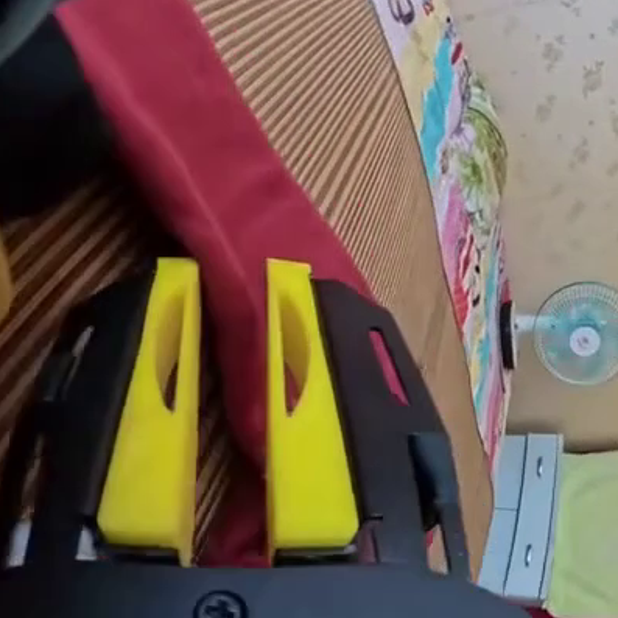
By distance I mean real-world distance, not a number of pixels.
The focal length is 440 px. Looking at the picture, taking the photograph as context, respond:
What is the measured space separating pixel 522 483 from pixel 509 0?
240.0 centimetres

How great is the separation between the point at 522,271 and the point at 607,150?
2.081 feet

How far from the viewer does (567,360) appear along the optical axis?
1579 millimetres

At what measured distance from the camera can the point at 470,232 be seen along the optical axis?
111.2 cm

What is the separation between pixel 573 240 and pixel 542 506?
152.7 cm

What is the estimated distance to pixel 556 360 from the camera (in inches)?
63.56

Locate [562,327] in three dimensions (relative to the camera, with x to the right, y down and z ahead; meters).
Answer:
(0.994, 0.087, 1.587)

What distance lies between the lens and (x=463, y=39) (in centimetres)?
123.5

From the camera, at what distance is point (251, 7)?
0.937ft

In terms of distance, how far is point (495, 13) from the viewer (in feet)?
3.751

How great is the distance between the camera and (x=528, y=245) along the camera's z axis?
5.605 feet

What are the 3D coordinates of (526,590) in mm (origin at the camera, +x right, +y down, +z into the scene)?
(1198, 1487, 1947)

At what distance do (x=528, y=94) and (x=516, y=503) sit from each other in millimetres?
2119

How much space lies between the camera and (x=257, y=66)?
0.290 m

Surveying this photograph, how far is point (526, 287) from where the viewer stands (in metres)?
1.855

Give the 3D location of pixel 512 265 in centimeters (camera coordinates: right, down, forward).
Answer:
(88.2, -17.2, 179.7)
